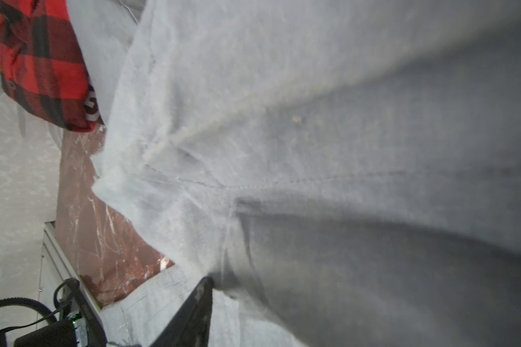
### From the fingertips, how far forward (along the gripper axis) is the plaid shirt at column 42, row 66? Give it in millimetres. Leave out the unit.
183

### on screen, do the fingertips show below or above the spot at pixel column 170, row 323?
above

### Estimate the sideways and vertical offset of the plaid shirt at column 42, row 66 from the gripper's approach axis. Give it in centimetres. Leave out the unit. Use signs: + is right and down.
[-23.4, -9.1]

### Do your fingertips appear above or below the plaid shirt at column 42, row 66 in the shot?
below

